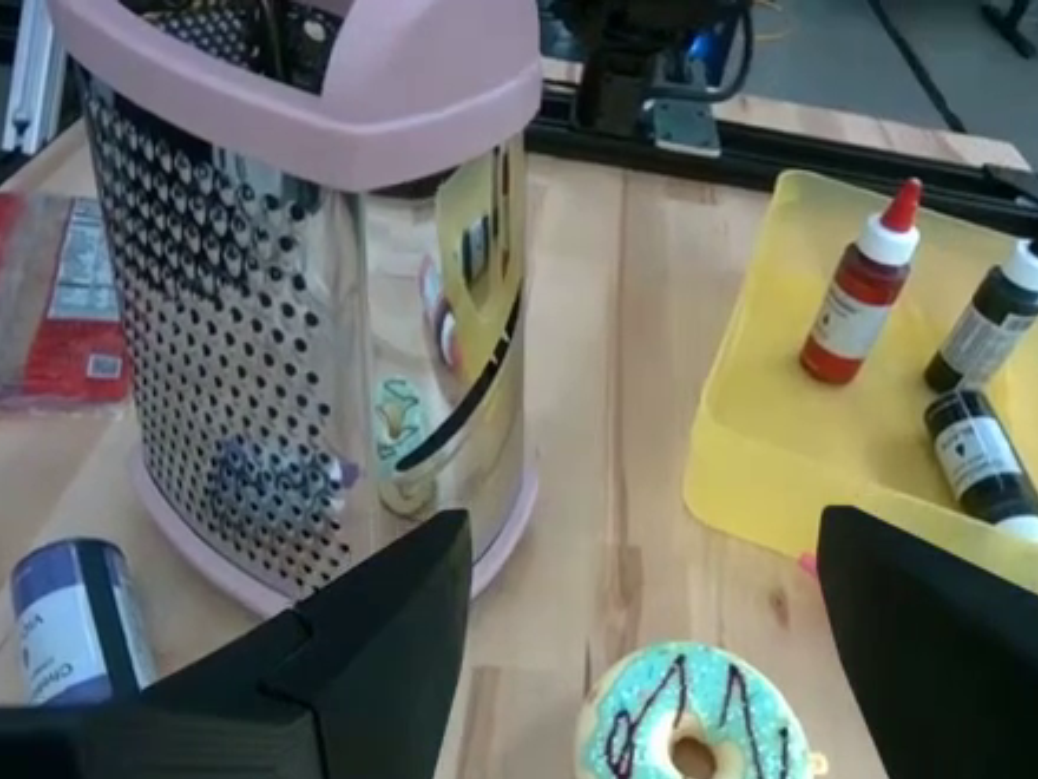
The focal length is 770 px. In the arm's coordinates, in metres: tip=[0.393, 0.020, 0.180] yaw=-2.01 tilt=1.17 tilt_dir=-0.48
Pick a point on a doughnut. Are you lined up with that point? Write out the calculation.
Doughnut: at (694, 754)
Where the gripper would land if lowered vertically: below the image
Offset right in the image ≈ 0.046 m
Offset up in the image ≈ 0.048 m
Image right, in the arm's axes = (cos(yaw), sin(yaw)) = (cos(-2.01), sin(-2.01)) = (-0.425, -0.905)
Image up, in the arm's axes = (-sin(yaw), cos(yaw)) = (0.905, -0.425)
Move = offset right × image right + offset up × image up = 0.046 × (-0.425, -0.905) + 0.048 × (0.905, -0.425) = (0.024, -0.062) m
New position = tip + move = (0.393, 0.020) + (0.024, -0.062) = (0.417, -0.042) m
Length of the move = √(0.024² + (-0.062)²) = 0.066 m
Lined up (within 0.02 m)? 0.066 ≥ 0.02, so no
